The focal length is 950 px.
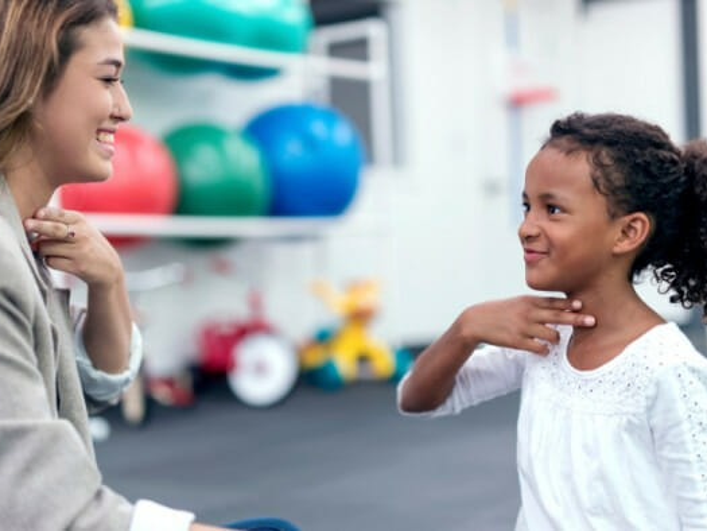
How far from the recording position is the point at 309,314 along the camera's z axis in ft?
16.6

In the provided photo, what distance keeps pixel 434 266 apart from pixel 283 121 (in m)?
2.09

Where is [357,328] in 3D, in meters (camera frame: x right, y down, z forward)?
(0.02, 0.30, 4.55)

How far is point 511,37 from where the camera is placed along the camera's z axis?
6.48 metres

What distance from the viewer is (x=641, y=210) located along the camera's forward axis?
3.41ft

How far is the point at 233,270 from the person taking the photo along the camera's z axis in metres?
4.68

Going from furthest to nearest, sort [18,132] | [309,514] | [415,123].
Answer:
[415,123] → [309,514] → [18,132]

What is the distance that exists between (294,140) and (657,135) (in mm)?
3038

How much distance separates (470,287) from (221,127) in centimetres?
275

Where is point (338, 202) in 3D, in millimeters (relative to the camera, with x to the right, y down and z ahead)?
(-66, -276, 4199)

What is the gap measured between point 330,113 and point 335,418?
4.41 ft

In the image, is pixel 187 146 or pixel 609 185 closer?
pixel 609 185

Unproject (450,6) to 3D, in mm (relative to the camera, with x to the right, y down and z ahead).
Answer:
(608, -1627, 6005)

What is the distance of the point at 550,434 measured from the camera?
1030 mm

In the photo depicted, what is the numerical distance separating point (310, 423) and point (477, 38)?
3425mm

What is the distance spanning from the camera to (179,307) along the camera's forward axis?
4.43 m

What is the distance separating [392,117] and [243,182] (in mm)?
2137

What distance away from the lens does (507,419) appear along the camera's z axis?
12.1ft

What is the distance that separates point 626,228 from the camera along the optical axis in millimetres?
1040

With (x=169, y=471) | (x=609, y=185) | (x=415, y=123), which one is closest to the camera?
(x=609, y=185)

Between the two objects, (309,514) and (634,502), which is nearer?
(634,502)

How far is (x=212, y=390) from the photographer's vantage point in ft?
14.4

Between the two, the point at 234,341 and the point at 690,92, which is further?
the point at 690,92
